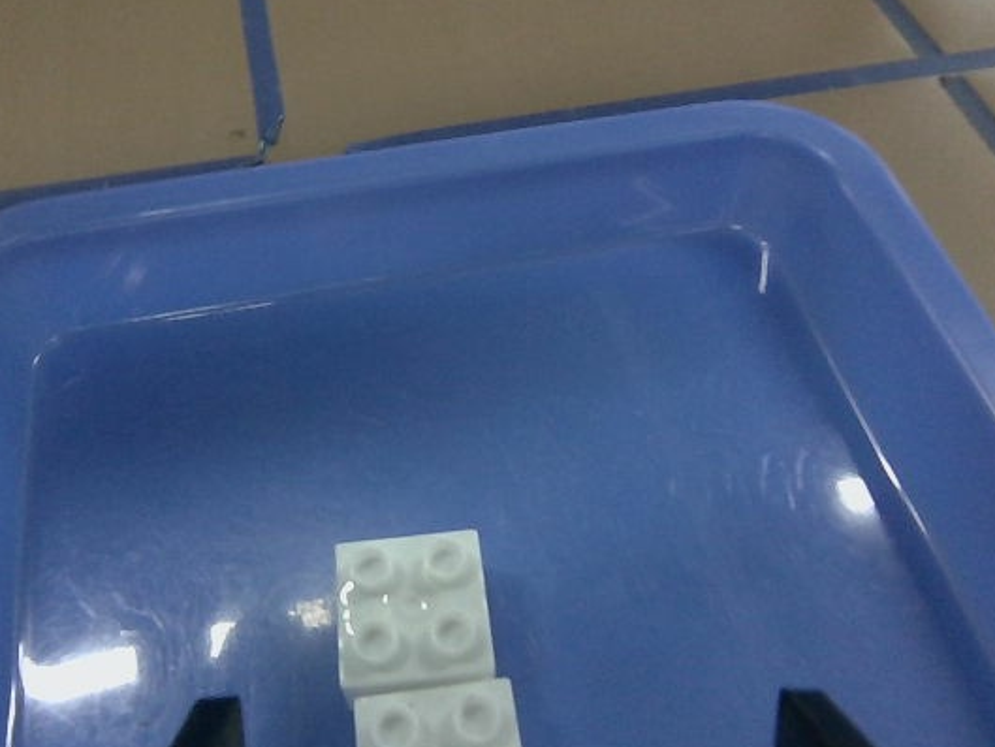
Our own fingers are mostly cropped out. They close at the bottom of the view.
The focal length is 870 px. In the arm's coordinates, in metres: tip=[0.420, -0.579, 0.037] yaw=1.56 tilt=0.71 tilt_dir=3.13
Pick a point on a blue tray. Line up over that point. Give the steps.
Blue tray: pixel (668, 350)
Spot straight below the gripper: (502, 740)
Gap right in the image ≈ 0.054 m
Gap up in the image ≈ 0.107 m
Image right, in the arm's axes = (cos(yaw), sin(yaw)) = (cos(1.56), sin(1.56)) = (0.011, 1.000)
Image up, in the arm's axes = (-sin(yaw), cos(yaw)) = (-1.000, 0.011)
Move = gap right × image right + gap up × image up = 0.054 × (0.011, 1.000) + 0.107 × (-1.000, 0.011) = (-0.106, 0.055) m
Target = tip + move = (0.420, -0.579) + (-0.106, 0.055) = (0.314, -0.524) m
Length of the move = √((-0.106)² + 0.055²) = 0.119 m
Already lined up (within 0.02 m)? 0.119 ≥ 0.02, so no
